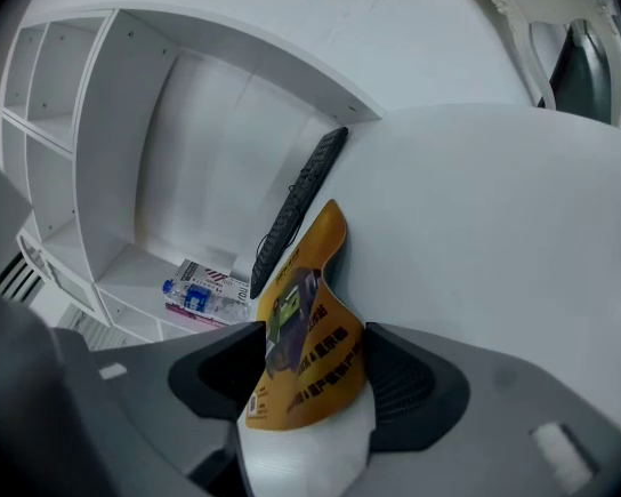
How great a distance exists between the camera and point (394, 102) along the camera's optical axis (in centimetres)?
17.5

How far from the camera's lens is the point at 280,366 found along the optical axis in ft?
0.602

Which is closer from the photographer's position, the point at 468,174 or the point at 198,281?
the point at 468,174

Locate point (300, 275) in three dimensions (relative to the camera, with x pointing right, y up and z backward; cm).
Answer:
(-1.3, -3.8, -23.5)

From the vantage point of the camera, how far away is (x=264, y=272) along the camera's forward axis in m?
0.393

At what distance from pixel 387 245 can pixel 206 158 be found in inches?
21.94

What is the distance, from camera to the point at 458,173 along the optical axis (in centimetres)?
8.5

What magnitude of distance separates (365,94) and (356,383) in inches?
12.81

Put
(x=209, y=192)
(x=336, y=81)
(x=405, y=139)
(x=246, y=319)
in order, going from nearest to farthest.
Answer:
1. (x=405, y=139)
2. (x=336, y=81)
3. (x=246, y=319)
4. (x=209, y=192)

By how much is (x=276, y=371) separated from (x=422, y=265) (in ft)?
0.655

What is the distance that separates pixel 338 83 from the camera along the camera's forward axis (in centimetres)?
18.2

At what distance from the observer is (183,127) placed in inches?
14.64

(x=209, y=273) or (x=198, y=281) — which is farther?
(x=209, y=273)

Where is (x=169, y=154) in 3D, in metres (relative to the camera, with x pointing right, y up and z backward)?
(-0.444, 0.286, -0.412)

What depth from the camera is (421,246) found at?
0.097 m

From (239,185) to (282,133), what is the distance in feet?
0.680

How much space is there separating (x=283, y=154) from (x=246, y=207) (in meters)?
0.212

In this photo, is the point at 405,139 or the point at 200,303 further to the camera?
the point at 200,303

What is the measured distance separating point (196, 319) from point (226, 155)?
1.697 feet

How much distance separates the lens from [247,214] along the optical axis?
22.21 inches

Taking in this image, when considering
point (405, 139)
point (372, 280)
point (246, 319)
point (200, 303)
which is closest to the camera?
point (372, 280)

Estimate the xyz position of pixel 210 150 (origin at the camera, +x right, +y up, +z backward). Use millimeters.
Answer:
(-297, 285, -426)

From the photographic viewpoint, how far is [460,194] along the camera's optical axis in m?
0.081
